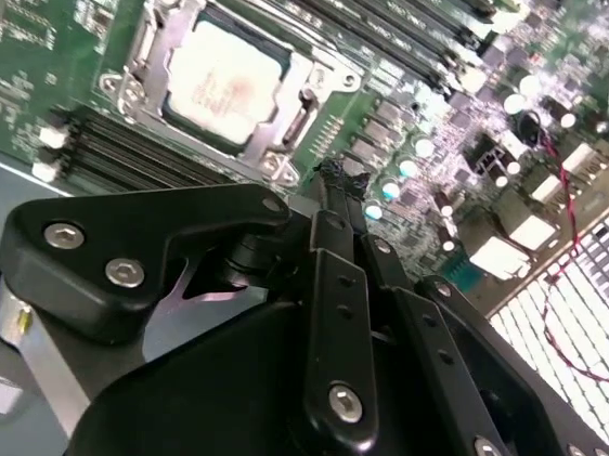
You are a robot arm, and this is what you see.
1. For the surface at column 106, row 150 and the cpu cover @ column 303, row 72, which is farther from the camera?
surface at column 106, row 150
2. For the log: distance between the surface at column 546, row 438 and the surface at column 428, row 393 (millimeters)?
28
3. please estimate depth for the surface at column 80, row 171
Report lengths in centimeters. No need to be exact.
22
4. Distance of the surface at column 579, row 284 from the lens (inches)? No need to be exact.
7
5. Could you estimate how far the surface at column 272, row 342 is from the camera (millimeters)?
78
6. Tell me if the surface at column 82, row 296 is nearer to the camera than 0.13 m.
yes
